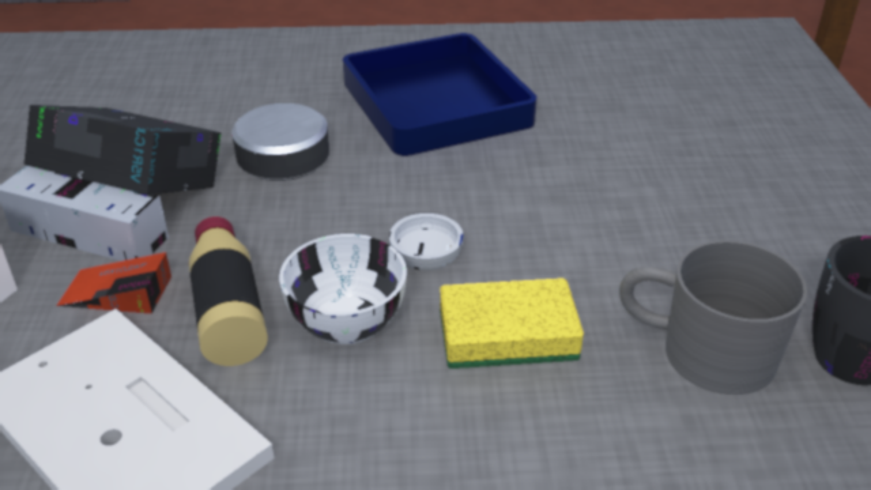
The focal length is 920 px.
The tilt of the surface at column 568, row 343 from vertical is 1 deg.
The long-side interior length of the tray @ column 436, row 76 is 15.3 cm.
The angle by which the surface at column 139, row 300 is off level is 90 deg.
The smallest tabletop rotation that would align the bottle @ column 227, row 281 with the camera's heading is 17 deg.
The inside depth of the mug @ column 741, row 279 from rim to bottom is 6.6 cm.
